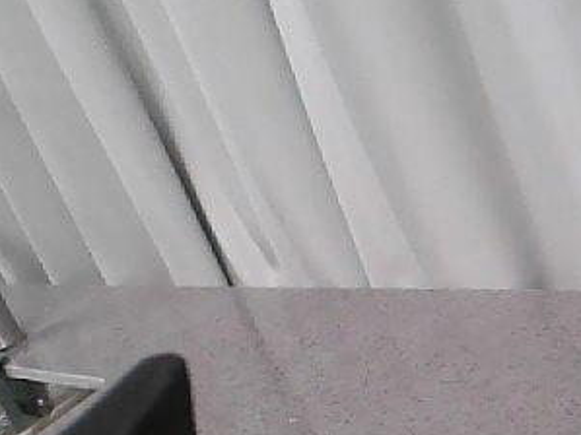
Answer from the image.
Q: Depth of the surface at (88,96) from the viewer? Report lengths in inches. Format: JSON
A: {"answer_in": 42.3}
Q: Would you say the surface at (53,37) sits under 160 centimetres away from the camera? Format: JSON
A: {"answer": true}
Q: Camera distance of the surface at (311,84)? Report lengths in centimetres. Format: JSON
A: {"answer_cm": 83.5}
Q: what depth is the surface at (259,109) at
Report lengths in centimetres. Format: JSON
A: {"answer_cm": 89.8}
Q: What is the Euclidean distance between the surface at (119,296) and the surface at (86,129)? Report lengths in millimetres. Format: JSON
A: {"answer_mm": 213}
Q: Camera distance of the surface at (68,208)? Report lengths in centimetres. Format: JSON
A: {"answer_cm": 125.1}
